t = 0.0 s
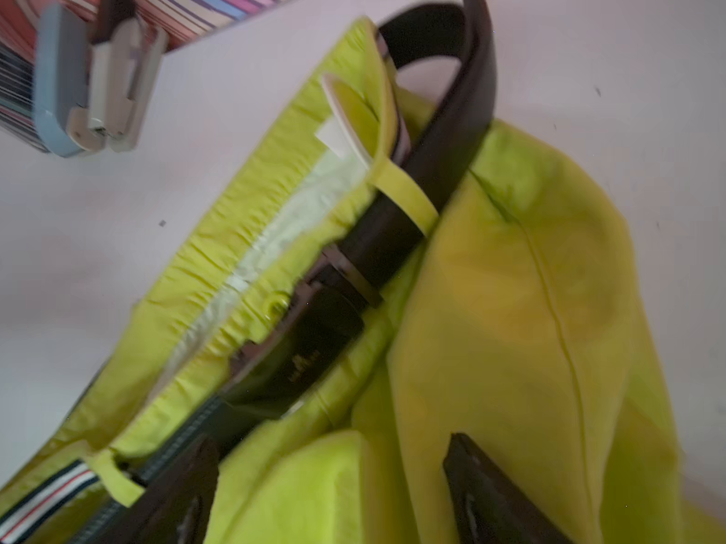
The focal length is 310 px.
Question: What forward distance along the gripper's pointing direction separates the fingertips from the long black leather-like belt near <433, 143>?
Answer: 0.097 meters

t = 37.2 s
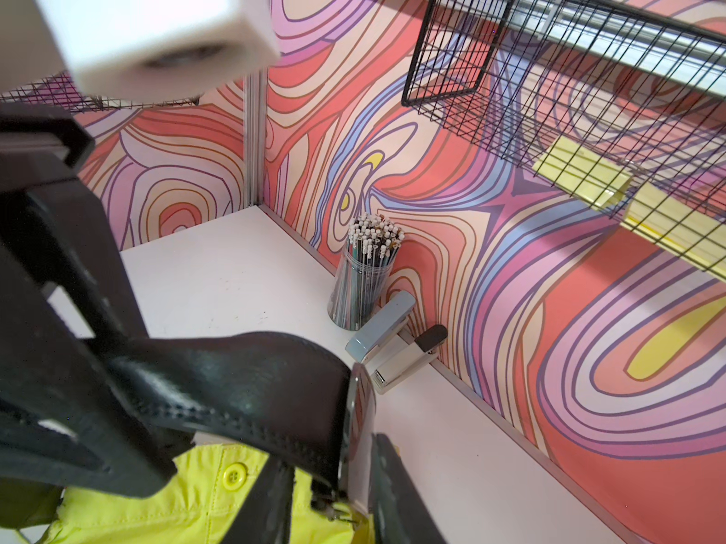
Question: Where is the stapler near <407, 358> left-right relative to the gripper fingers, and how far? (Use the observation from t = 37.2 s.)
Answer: right by 0.113 meters

